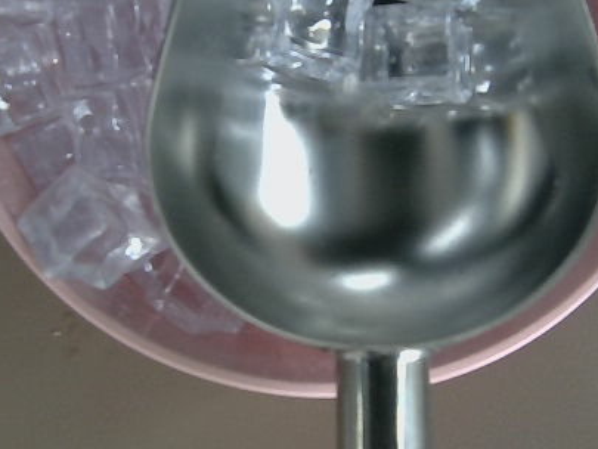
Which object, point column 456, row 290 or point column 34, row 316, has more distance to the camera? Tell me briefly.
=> Point column 34, row 316 is the farther one.
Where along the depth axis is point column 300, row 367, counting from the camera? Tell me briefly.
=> Estimated at 17.0cm.
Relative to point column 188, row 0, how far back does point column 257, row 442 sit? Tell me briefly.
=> Looks like 11.0cm.
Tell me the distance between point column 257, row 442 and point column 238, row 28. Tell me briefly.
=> It comes to 16.1cm.
